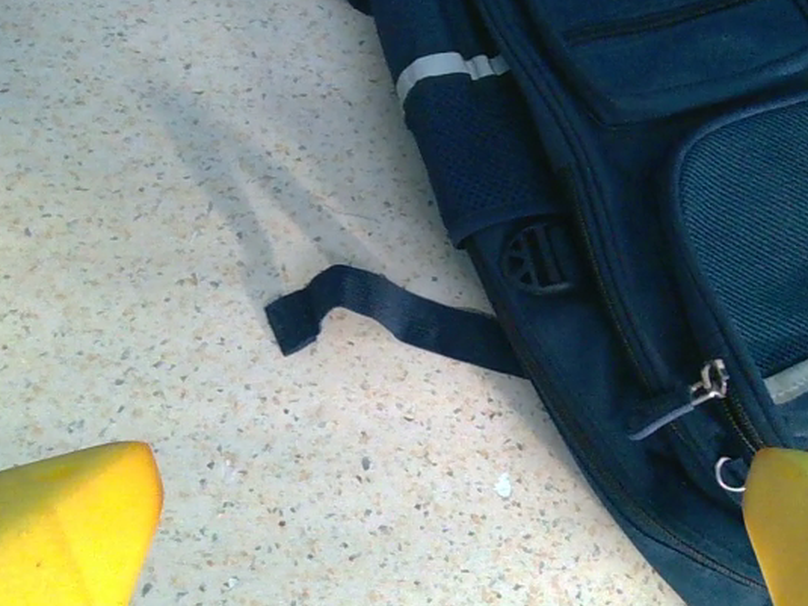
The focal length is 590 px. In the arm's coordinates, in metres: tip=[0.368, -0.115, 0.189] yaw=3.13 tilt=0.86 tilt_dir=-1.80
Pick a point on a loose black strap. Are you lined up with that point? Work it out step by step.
Loose black strap: pixel (390, 313)
Where the gripper would land if lowered vertically: (354, 484)
Gap right in the picture ≈ 0.010 m
Gap up in the picture ≈ 0.073 m
Picture right, in the arm's axes = (cos(yaw), sin(yaw)) = (cos(3.13), sin(3.13)) = (-1.000, 0.012)
Picture up, in the arm's axes = (-sin(yaw), cos(yaw)) = (-0.012, -1.000)
Move = gap right × picture right + gap up × picture up = 0.010 × (-1.000, 0.012) + 0.073 × (-0.012, -1.000) = (-0.011, -0.073) m
Goal = tip + move = (0.368, -0.115) + (-0.011, -0.073) = (0.357, -0.188) m
Distance to move = √((-0.011)² + (-0.073)²) = 0.074 m
Lined up (within 0.02 m)? 0.074 ≥ 0.02, so no
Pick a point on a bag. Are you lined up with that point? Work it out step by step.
Bag: pixel (639, 129)
Where the gripper would land if lowered vertically: (354, 484)
Gap right in the picture ≈ 0.102 m
Gap up in the picture ≈ 0.140 m
Picture right, in the arm's axes = (cos(yaw), sin(yaw)) = (cos(3.13), sin(3.13)) = (-1.000, 0.012)
Picture up, in the arm's axes = (-sin(yaw), cos(yaw)) = (-0.012, -1.000)
Move = gap right × picture right + gap up × picture up = 0.102 × (-1.000, 0.012) + 0.140 × (-0.012, -1.000) = (-0.104, -0.139) m
Goal = tip + move = (0.368, -0.115) + (-0.104, -0.139) = (0.264, -0.254) m
Distance to move = √((-0.104)² + (-0.139)²) = 0.174 m
Lined up (within 0.02 m)? 0.174 ≥ 0.02, so no
